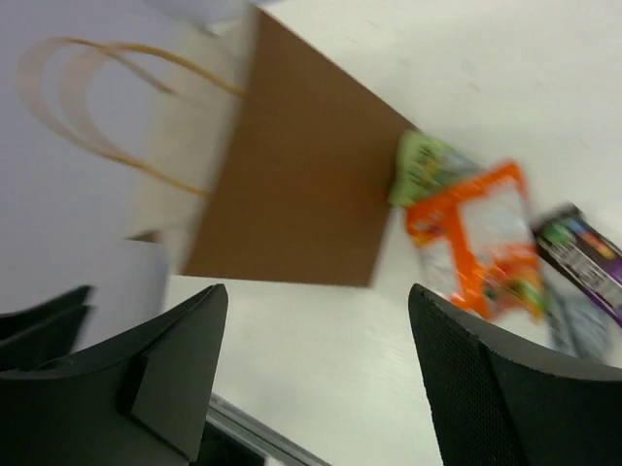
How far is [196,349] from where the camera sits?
11.3 centimetres

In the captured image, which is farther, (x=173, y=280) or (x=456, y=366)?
(x=173, y=280)

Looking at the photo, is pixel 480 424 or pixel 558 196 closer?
pixel 480 424

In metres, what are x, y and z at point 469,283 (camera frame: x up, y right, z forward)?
(-0.045, 0.150, 0.379)

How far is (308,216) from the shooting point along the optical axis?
35.2cm

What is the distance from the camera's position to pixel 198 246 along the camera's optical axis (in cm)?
28.2

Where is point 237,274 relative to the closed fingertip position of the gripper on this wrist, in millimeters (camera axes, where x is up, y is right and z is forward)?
(-11, -66, 167)

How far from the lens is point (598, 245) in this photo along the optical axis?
34.2cm

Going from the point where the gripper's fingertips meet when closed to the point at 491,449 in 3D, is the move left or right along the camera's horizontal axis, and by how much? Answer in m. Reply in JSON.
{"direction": "right", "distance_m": 0.037}

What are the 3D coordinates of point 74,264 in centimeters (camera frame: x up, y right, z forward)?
(-4.6, -43.8, 67.8)

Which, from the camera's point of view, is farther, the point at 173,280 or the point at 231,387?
the point at 173,280

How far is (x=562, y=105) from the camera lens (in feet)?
1.29

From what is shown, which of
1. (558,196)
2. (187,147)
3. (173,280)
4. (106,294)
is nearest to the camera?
(187,147)

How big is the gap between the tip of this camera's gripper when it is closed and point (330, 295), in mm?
400

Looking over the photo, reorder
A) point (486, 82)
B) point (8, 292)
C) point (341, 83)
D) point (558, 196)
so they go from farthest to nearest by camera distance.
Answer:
1. point (8, 292)
2. point (486, 82)
3. point (558, 196)
4. point (341, 83)

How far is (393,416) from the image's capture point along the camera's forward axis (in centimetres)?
46.3

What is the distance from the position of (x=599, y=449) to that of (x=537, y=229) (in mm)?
370

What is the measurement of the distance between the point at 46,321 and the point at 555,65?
621 millimetres

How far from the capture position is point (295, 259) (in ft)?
1.18

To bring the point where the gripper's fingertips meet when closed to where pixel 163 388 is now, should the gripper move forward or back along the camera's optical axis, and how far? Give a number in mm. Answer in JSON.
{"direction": "back", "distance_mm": 59}

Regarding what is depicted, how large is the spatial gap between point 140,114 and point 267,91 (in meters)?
0.57

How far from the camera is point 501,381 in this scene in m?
0.07

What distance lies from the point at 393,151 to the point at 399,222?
108 millimetres

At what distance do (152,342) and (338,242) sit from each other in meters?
0.32

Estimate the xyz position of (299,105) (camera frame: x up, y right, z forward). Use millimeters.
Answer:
(107, -15, 305)

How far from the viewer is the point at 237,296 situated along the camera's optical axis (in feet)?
2.19

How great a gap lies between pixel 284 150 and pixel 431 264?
21.3 centimetres
